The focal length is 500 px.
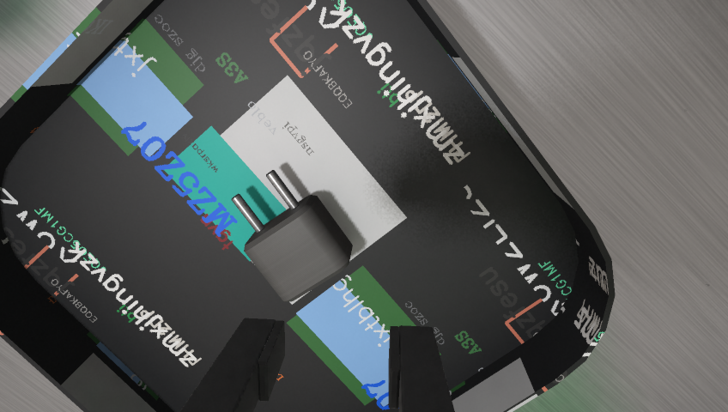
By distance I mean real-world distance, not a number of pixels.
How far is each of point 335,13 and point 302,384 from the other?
179 mm

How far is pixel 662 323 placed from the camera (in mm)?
242

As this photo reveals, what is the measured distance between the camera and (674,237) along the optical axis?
229 mm

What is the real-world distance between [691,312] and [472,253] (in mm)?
109

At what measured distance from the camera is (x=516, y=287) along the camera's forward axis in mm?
237

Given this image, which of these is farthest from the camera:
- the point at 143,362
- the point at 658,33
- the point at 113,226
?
the point at 143,362

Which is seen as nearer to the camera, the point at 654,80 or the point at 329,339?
the point at 654,80

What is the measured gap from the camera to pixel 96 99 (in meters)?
0.222

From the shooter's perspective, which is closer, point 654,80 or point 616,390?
point 654,80

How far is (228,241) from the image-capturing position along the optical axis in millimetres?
238

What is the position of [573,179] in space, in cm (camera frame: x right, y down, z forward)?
(9.3, -1.2, 22.4)

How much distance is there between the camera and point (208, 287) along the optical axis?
0.246m

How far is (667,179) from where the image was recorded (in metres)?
0.222

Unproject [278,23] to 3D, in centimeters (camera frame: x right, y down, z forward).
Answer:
(-3.5, -7.6, 20.9)

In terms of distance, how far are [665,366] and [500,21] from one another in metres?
0.184

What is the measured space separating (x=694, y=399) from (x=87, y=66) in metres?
0.323

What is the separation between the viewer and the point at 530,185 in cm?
22.3
